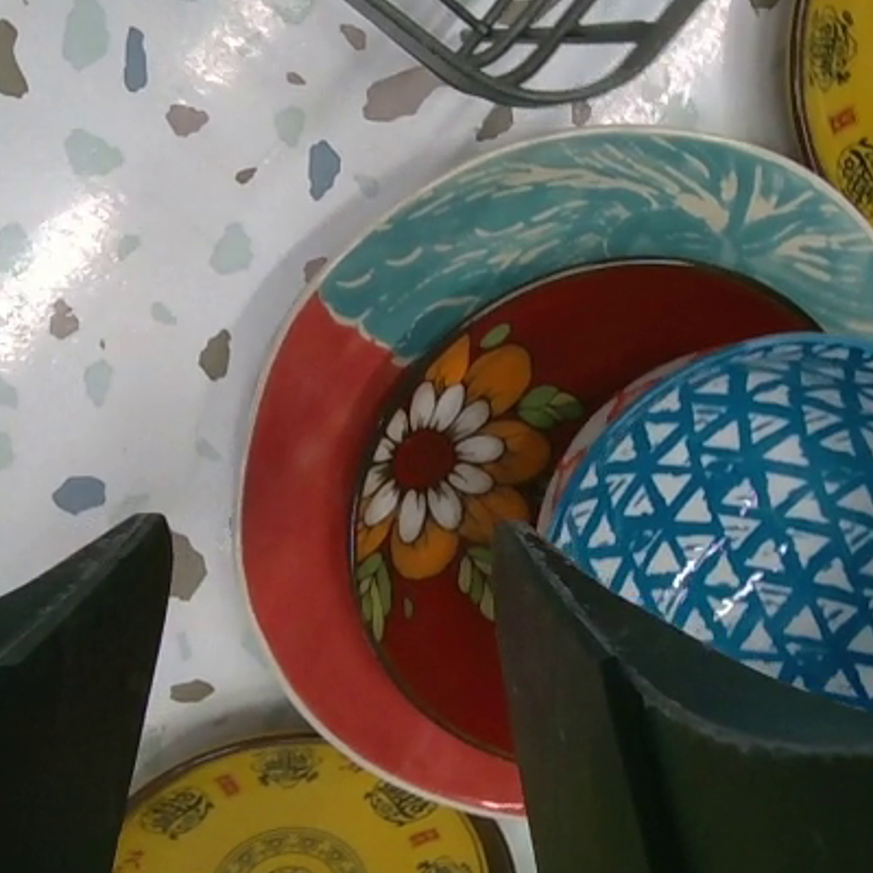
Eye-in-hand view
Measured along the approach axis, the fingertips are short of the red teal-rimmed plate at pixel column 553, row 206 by 0.113 m.
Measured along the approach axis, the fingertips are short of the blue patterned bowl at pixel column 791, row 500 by 0.059 m.
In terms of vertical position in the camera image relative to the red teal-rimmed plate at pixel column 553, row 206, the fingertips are further down.
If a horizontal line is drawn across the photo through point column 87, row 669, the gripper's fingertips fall above it.
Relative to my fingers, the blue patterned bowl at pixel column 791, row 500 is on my right.
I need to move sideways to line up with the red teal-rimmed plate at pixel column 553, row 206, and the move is 0.058 m to the right.
